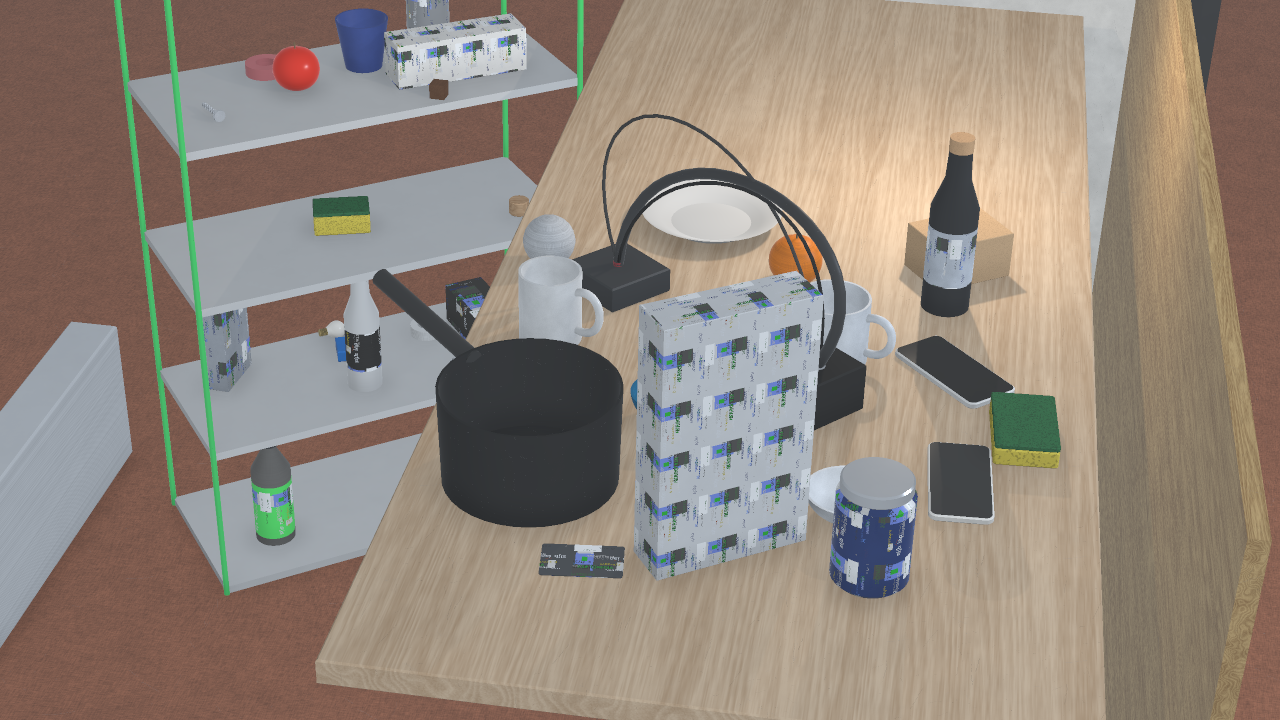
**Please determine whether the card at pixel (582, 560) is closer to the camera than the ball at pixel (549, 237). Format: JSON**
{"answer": true}

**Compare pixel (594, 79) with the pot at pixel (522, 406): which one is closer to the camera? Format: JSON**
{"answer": "pot at pixel (522, 406)"}

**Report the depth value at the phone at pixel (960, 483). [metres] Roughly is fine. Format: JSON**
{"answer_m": 2.3}

